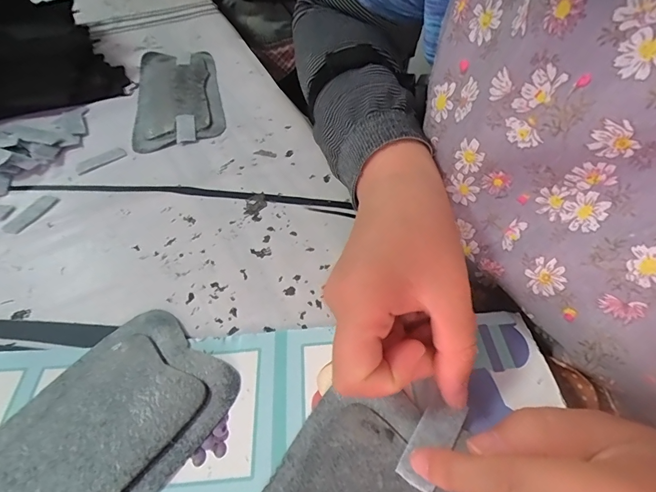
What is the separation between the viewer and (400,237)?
0.19 m

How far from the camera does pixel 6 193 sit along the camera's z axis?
1.195ft

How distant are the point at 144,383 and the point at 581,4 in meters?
0.28

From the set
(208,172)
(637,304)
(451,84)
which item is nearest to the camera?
(637,304)

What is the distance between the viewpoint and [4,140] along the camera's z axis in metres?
0.40

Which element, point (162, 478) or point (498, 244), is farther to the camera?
point (498, 244)

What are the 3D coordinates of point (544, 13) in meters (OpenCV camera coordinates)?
(0.091, -0.098, 0.161)

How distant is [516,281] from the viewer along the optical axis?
22.5cm

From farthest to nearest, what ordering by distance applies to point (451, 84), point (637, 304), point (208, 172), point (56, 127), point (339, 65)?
1. point (56, 127)
2. point (208, 172)
3. point (339, 65)
4. point (451, 84)
5. point (637, 304)

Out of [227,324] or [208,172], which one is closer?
[227,324]

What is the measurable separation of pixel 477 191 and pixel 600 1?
0.332ft

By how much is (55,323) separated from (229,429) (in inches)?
6.05

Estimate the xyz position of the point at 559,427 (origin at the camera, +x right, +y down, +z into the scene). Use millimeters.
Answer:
(96, 75, 158)

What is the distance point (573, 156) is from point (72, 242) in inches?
14.03

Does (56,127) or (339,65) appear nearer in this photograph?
(339,65)

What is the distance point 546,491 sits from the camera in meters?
0.14

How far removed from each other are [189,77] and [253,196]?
0.27 meters

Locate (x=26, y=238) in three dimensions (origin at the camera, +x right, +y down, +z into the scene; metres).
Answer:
(-0.254, -0.007, 0.321)

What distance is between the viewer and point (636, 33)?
0.481ft

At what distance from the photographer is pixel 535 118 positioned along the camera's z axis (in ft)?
0.59

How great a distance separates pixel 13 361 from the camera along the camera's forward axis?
0.24m

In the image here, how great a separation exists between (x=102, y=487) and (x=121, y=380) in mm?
55

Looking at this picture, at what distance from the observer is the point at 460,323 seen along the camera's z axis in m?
0.19
